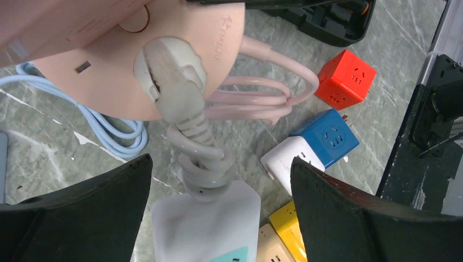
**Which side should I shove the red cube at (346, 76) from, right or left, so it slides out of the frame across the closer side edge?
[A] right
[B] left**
B

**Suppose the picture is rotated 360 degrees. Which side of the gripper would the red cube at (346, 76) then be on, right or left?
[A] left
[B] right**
B

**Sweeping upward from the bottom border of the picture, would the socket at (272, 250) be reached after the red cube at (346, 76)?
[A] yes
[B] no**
B

